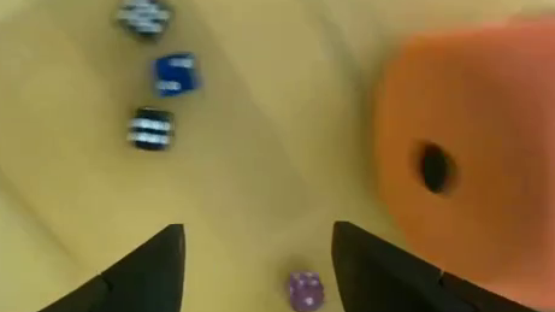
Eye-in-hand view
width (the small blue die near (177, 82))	1.5 centimetres
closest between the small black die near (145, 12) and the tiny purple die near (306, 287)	the small black die
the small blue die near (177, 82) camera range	13.7 centimetres
